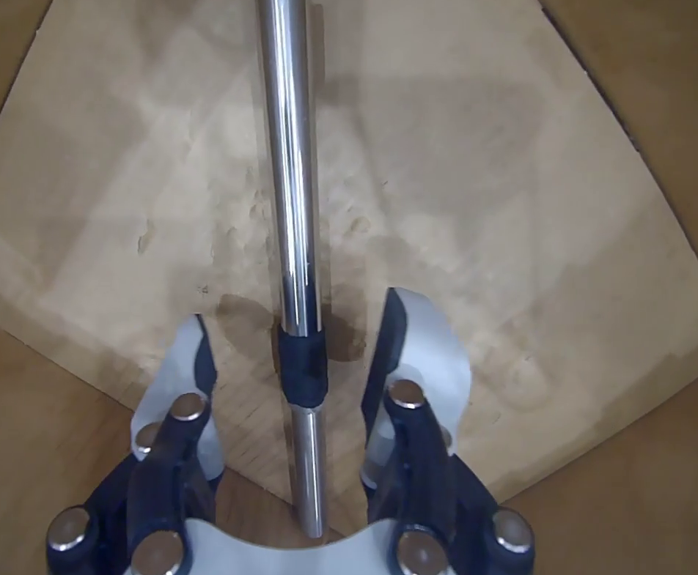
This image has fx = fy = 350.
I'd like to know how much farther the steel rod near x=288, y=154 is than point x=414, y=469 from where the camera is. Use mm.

Approximately 44 millimetres.

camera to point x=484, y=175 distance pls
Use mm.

Approximately 138 millimetres.

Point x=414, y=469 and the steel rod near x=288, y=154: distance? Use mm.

Approximately 97 millimetres.

